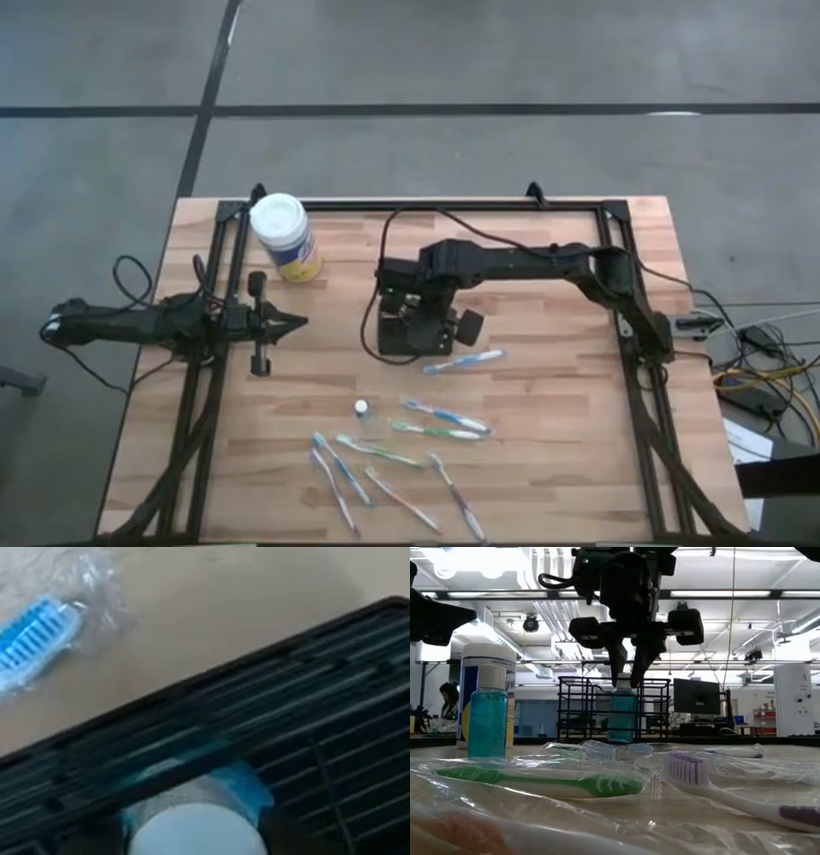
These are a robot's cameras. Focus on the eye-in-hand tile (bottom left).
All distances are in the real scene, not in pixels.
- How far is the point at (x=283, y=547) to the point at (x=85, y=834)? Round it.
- Roughly 5 inches.
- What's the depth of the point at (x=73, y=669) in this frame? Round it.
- About 8 inches.
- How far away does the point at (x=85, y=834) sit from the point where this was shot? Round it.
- Its depth is about 4 inches.
